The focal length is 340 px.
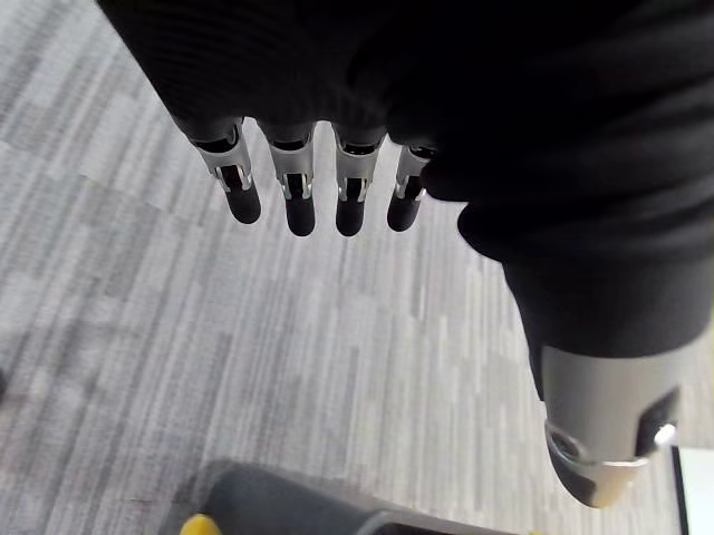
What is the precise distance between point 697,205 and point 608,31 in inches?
1.96

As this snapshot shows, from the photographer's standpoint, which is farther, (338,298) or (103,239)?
(338,298)

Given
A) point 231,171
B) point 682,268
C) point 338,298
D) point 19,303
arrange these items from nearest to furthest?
point 682,268
point 231,171
point 19,303
point 338,298

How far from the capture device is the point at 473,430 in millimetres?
914

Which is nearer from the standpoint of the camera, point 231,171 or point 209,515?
point 231,171

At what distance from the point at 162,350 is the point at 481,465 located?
32.55 inches

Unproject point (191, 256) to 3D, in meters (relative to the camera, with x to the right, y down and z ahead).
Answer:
(-0.294, -0.035, 0.574)

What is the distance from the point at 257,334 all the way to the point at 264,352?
0.04m

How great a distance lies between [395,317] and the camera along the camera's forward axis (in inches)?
32.69

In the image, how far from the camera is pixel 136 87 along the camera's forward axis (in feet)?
1.87

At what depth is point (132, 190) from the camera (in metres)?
0.54

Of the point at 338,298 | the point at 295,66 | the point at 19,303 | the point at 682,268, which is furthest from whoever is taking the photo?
the point at 338,298

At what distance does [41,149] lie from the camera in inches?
18.83

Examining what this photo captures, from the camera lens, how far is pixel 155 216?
552mm

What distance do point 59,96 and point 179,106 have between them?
632mm

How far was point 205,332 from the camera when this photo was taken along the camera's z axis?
0.56 meters

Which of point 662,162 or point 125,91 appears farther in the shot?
point 125,91

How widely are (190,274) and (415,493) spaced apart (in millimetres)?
665

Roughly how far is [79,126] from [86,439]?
45.2 cm

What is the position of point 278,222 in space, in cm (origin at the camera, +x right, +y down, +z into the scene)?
(-17.7, -11.2, 68.7)

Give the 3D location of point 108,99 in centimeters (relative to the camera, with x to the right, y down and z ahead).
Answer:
(-40.8, -28.3, 54.0)

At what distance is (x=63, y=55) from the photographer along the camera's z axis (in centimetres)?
51.2

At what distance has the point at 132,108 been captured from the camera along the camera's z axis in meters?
0.56
